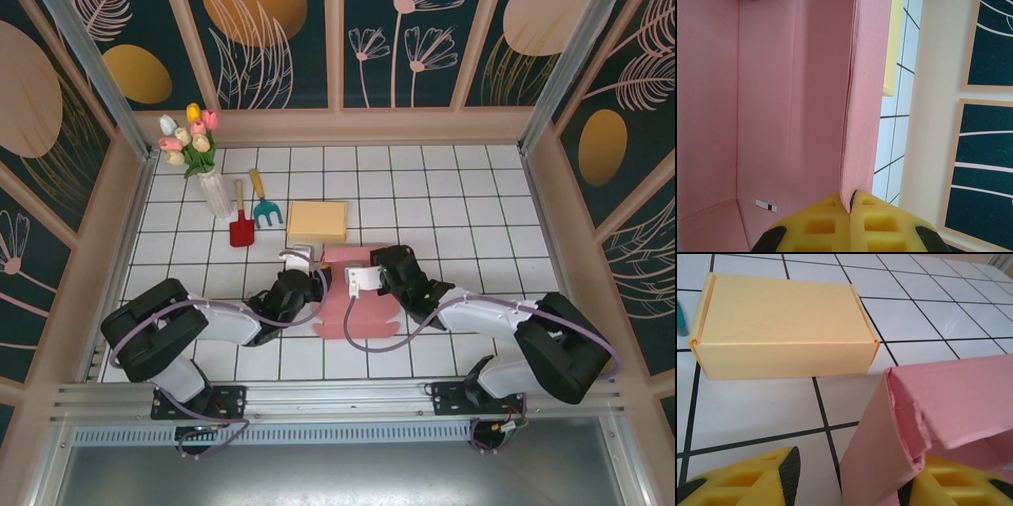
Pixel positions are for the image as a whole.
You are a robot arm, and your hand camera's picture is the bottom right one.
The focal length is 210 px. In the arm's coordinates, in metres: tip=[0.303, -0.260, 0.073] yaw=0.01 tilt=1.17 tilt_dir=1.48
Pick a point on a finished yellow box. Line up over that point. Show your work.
Finished yellow box: pixel (782, 322)
Spot straight below the gripper: (822, 490)
Gap right in the picture ~ -0.052 m
Gap up in the picture ~ 0.121 m
Picture right, in the arm's axes = (cos(yaw), sin(yaw)) = (cos(0.01), sin(0.01)) = (1.000, 0.010)
Picture up, in the arm's axes = (-sin(yaw), cos(yaw)) = (-0.010, 1.000)
Move = gap right * picture right + gap up * picture up = -0.052 * (1.000, 0.010) + 0.121 * (-0.010, 1.000) = (-0.053, 0.120) m
Target = tip + move = (0.303, -0.260) + (-0.053, 0.120) = (0.250, -0.140) m
Length of the move = sqrt((-0.053)**2 + 0.120**2) = 0.131 m
Already lined up (within 0.02 m)? 0.131 >= 0.02, so no
